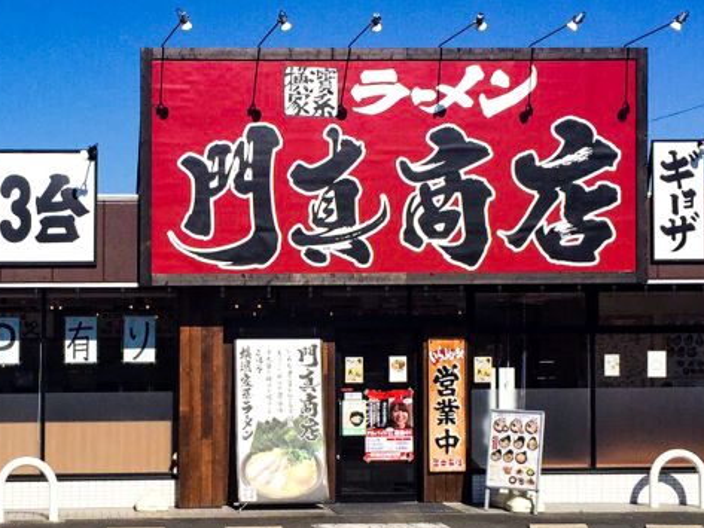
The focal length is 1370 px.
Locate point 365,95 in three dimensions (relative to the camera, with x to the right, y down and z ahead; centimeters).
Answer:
(18, -227, 1843)

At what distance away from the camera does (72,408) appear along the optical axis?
1851 cm

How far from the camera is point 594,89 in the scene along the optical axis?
18.8 meters

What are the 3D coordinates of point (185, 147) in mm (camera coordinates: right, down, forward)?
(-2215, -1542, 18101)

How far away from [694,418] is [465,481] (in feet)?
11.3

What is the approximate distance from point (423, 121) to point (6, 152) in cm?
556

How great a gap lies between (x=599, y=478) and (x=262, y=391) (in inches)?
192

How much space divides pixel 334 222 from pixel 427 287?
169 cm

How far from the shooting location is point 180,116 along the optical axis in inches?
713

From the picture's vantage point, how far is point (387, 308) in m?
19.0

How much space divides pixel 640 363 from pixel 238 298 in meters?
5.77

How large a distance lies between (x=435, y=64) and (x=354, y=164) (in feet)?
5.79

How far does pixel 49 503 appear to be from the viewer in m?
17.6

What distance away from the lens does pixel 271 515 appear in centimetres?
1777

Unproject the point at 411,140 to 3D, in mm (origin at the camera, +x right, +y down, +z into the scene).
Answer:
(803, -1668, 18461)

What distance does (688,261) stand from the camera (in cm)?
1895

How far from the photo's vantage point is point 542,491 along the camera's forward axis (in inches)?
748

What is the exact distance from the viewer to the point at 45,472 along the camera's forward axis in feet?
55.8
